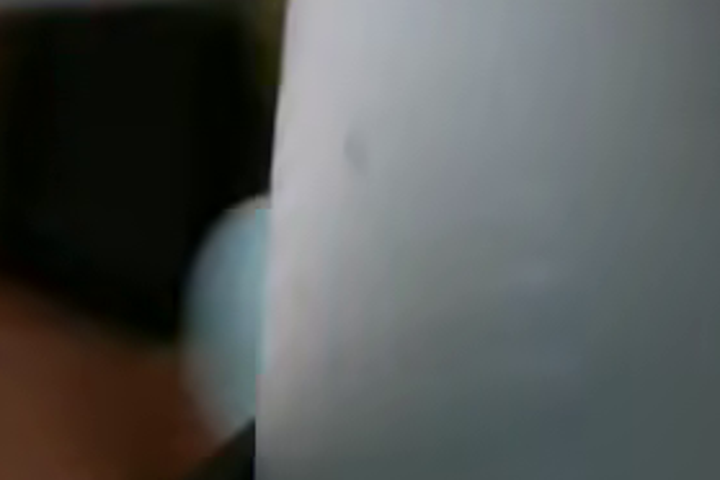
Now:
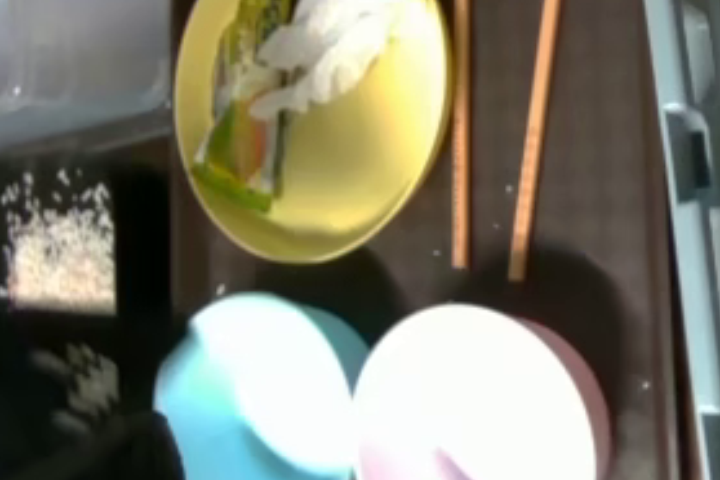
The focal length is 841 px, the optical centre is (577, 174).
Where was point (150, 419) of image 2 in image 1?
on the gripper
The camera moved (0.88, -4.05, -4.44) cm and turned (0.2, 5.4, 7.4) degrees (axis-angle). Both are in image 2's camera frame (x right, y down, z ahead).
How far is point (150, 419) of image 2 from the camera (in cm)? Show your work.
Same point in image 1: it moves with the camera, so can't triangulate
Depth ≈ 9.5 cm
